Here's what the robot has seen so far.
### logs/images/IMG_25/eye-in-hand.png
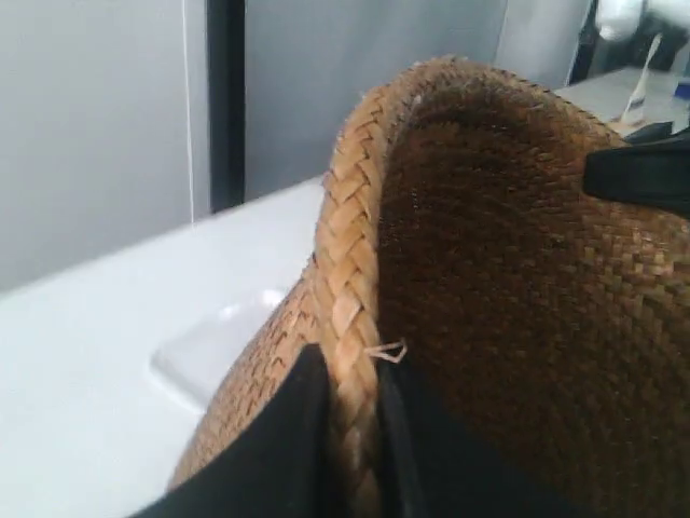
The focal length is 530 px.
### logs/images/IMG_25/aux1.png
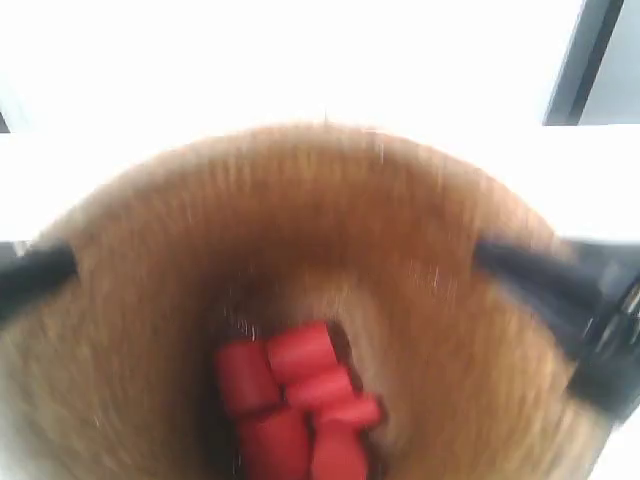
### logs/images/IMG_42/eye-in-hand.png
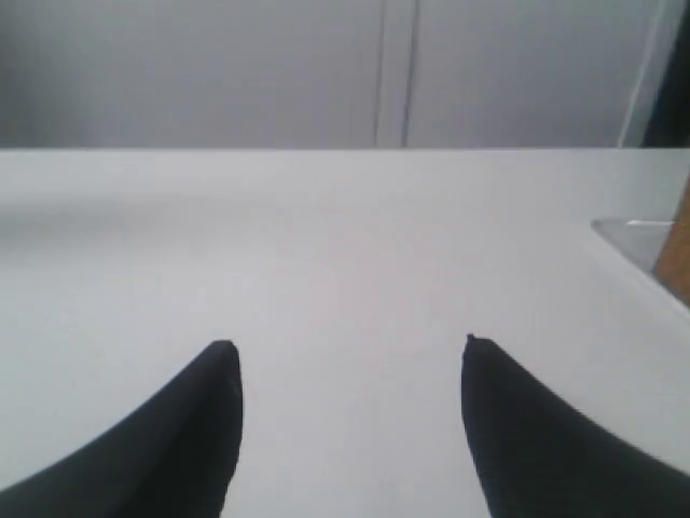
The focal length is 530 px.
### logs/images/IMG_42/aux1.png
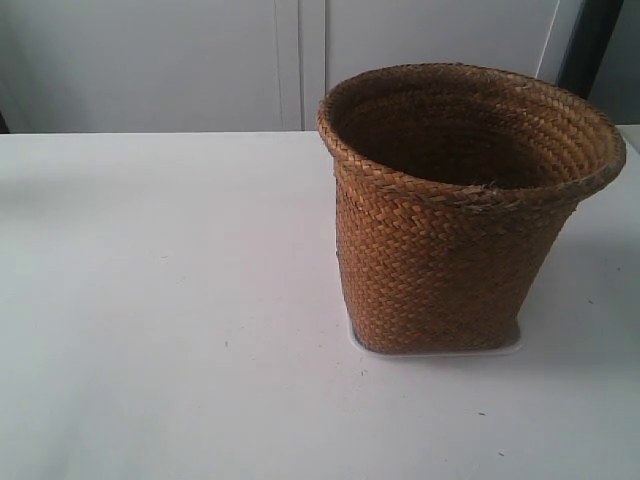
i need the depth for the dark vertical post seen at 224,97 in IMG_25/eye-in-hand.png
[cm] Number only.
105.4

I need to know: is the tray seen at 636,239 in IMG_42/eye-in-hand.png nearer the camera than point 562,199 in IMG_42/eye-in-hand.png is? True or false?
True.

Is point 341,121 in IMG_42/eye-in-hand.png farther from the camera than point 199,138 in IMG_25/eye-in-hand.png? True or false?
False.

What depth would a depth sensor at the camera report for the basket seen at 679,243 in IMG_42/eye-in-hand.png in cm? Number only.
41.0

